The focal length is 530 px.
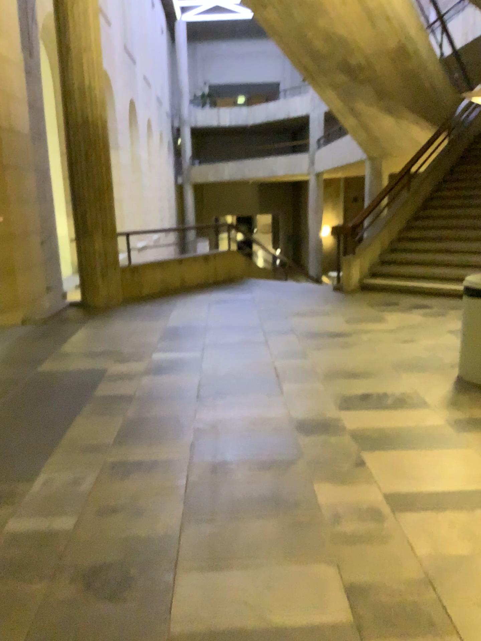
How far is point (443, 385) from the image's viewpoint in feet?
12.6

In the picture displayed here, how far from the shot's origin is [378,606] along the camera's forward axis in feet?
5.87

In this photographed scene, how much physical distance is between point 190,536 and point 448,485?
1.23m

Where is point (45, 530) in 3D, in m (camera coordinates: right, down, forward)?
(-0.82, 0.92, 2.25)

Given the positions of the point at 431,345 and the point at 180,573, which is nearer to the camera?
the point at 180,573

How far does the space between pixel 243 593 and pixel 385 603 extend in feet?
1.59

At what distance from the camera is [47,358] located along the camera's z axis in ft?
15.5

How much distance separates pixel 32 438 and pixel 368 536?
2025 mm

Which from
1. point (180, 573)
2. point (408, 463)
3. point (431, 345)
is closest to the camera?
point (180, 573)

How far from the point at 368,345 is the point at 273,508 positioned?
2.82 meters

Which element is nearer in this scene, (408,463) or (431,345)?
(408,463)

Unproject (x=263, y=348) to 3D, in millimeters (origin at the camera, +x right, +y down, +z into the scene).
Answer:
(216, 318, 4891)

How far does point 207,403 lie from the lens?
363 centimetres

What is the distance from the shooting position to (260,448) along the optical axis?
295 centimetres

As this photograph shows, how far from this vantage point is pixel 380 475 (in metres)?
2.62

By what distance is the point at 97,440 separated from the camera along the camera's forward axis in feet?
10.2

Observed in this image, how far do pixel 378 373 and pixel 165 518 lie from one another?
2.37 metres

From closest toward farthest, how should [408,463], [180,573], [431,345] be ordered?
[180,573] → [408,463] → [431,345]

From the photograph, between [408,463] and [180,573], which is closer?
[180,573]

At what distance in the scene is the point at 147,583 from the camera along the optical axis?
6.31 feet

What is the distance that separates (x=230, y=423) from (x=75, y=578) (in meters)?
1.48

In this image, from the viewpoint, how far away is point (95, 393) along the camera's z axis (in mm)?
3875

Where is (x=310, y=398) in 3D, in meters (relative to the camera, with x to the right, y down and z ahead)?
(0.49, 0.59, 3.68)
